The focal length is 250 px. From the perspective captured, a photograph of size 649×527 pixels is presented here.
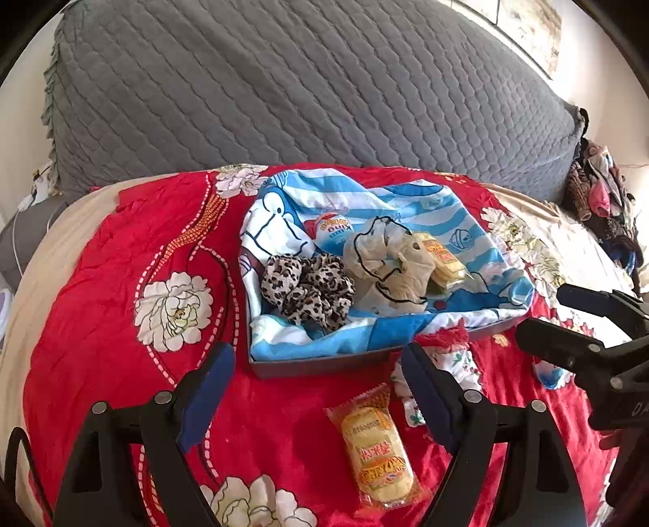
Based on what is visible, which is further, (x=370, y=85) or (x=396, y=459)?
(x=370, y=85)

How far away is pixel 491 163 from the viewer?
630mm

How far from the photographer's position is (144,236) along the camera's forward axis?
10.44 inches

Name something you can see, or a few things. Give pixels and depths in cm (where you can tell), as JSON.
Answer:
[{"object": "wrapped yellow snack cake", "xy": [375, 446], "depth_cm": 14.7}, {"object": "red floral bedspread", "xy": [102, 284]}]

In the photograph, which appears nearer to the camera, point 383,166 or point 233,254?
point 233,254

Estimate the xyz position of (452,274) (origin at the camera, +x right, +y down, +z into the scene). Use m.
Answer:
(0.133, -0.004, 0.230)

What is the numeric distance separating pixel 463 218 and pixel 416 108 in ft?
1.243

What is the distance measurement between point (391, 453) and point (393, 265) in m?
0.162

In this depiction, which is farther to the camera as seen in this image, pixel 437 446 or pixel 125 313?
pixel 125 313

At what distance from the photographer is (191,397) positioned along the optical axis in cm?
7.0

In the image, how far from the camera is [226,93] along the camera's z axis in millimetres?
380

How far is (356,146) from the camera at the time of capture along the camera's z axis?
1.725 ft

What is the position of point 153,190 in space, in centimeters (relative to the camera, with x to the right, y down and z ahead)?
(-27.8, -14.5, 33.1)

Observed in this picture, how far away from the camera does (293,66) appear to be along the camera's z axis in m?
0.377

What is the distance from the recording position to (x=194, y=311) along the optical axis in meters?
0.221

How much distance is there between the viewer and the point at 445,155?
58.7cm

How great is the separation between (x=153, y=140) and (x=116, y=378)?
1.569ft

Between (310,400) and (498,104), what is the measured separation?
36.04 inches
